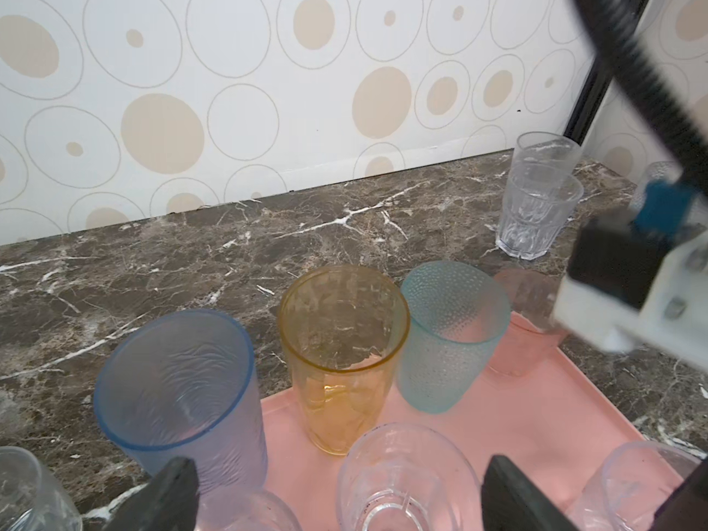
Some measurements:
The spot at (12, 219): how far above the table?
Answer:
It's 16 millimeters up.
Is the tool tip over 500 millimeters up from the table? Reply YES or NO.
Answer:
NO.
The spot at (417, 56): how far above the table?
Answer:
Its height is 155 millimeters.
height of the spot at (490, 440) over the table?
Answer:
It's 0 millimeters up.
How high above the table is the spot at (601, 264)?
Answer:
It's 224 millimeters up.
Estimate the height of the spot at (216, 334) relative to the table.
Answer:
It's 134 millimeters up.
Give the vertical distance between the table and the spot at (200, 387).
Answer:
It's 93 millimeters up.
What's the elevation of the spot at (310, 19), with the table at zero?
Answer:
It's 210 millimeters up.
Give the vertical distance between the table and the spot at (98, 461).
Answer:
It's 0 millimeters up.
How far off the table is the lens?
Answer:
It's 320 millimeters up.
